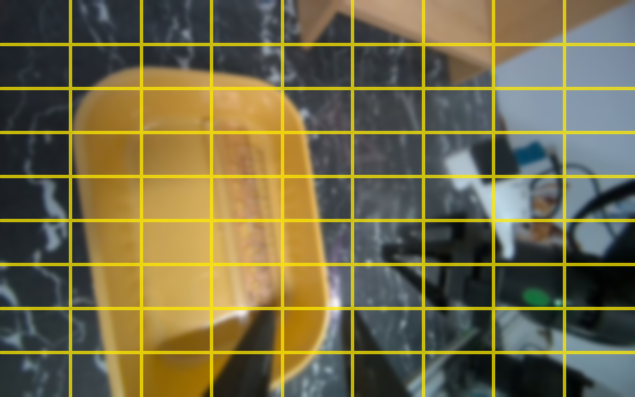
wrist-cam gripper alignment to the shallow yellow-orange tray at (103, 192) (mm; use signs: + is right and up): (-149, 17)
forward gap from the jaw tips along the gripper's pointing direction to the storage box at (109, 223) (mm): 72
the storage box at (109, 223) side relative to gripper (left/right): left
